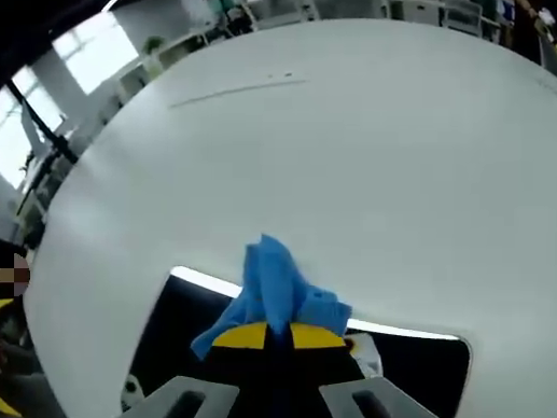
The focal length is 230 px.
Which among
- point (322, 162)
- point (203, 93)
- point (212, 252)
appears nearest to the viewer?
point (212, 252)

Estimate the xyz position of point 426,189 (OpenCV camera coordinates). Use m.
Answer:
(0.119, -0.018, 0.156)

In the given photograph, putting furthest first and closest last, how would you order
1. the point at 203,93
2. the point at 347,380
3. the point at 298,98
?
the point at 203,93, the point at 298,98, the point at 347,380

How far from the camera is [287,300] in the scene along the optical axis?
0.364 feet

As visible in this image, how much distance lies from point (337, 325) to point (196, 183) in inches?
7.71

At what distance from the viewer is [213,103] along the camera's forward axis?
34.6 cm

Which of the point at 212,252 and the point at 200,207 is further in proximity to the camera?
the point at 200,207

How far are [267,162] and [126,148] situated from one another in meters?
0.35

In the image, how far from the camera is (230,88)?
365mm

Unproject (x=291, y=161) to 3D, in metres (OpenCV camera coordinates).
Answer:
(0.012, -0.045, 0.211)

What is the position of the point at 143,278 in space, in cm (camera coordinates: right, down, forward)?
(-12.7, 6.5, 18.1)

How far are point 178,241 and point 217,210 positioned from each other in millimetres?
47

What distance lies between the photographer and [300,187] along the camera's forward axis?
0.622ft

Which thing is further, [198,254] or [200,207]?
[200,207]

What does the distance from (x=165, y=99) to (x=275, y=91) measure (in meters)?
0.34

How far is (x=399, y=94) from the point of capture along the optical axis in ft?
0.77

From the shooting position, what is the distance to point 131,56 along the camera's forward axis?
11.616ft

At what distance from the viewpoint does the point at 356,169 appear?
0.18 meters

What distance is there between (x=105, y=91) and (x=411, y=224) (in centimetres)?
546.5

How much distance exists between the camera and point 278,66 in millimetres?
375

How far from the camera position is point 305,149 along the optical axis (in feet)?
0.71

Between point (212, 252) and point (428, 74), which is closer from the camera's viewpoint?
point (212, 252)

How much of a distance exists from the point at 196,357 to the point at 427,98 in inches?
14.13
